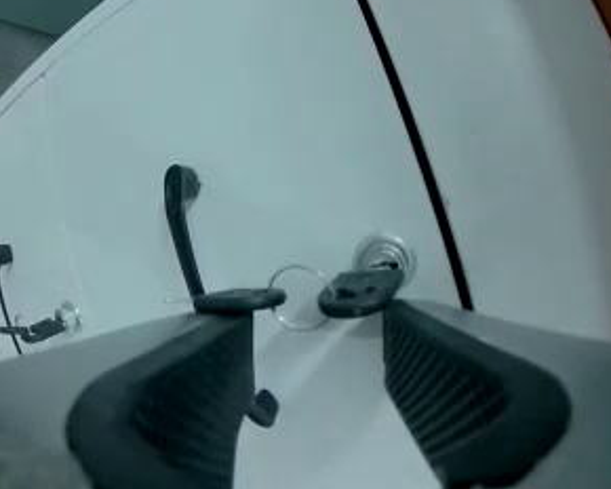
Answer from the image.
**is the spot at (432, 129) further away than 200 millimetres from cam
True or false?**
false

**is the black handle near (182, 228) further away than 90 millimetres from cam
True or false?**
true

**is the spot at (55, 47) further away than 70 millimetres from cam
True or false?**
true

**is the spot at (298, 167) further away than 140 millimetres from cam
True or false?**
false

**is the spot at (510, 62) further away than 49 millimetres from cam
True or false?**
true

